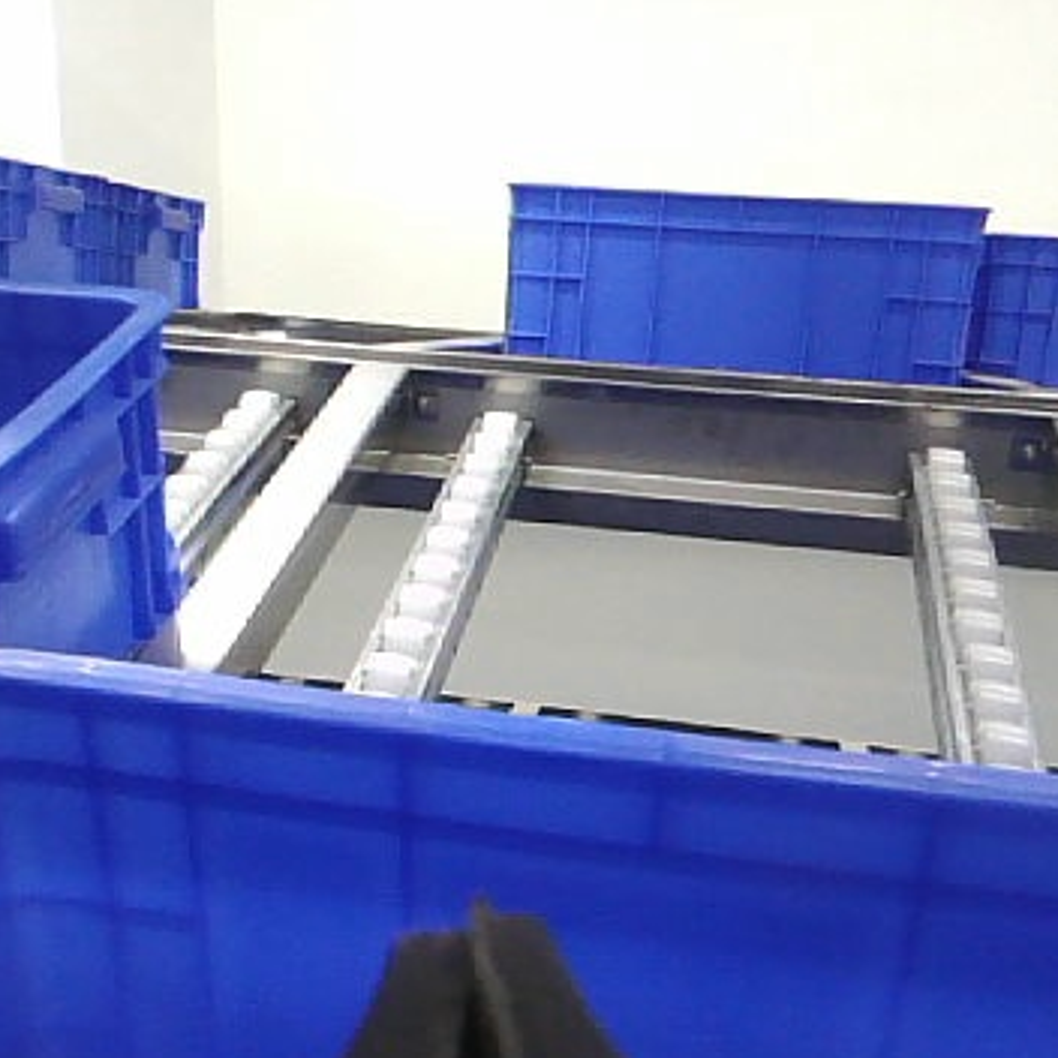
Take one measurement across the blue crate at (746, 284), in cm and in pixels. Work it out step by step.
Real size ≈ 42.4 cm
Opposite edges: (512, 272), (971, 296)
Size in pixels = √((971 - 512)² + (296 - 272)²) = 460 px
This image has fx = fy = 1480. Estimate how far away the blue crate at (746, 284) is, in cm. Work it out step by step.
Depth = focal length × real size / size in pixels = 1480 × 42.4 / 460 = 136.4 cm
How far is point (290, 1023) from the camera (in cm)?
46.3
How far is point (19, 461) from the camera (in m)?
0.570
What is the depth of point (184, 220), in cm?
204.9
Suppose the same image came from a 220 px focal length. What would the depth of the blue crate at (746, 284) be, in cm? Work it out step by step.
Depth = focal length × real size / size in pixels = 220 × 42.4 / 460 = 20.3 cm
